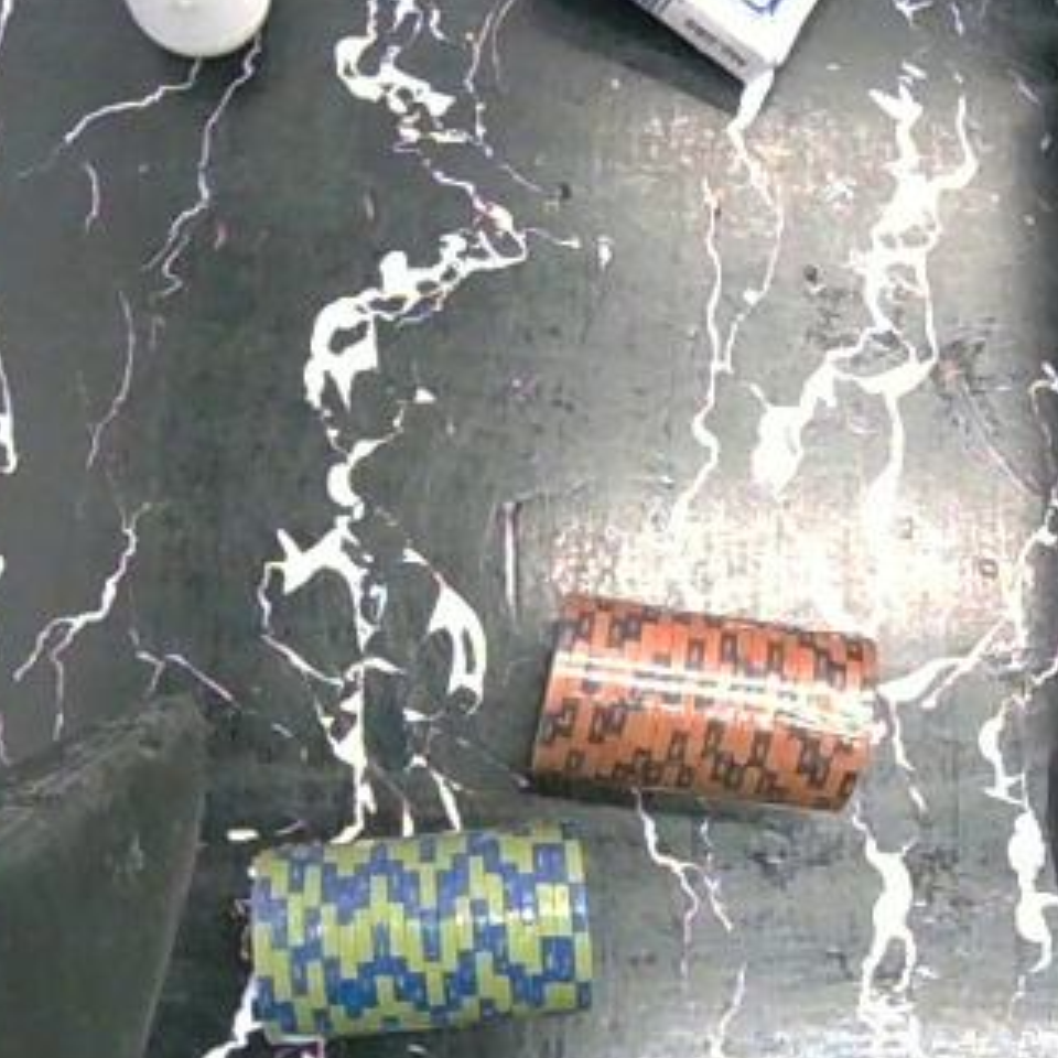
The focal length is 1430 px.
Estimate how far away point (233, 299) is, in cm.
33.8
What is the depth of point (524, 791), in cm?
32.5
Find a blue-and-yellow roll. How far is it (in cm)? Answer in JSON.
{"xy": [418, 934], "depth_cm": 28.0}
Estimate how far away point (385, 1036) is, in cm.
31.4
